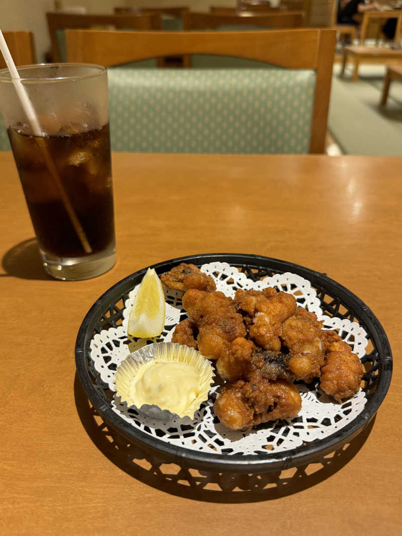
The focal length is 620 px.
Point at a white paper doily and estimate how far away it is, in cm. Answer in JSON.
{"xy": [206, 421], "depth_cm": 38.6}
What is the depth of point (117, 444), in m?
0.385
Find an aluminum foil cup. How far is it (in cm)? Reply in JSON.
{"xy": [167, 356], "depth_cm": 42.7}
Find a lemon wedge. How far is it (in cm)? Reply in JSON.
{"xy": [147, 308], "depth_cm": 44.8}
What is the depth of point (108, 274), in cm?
55.3
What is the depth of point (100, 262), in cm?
54.8
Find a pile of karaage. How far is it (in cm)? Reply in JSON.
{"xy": [260, 348], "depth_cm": 40.5}
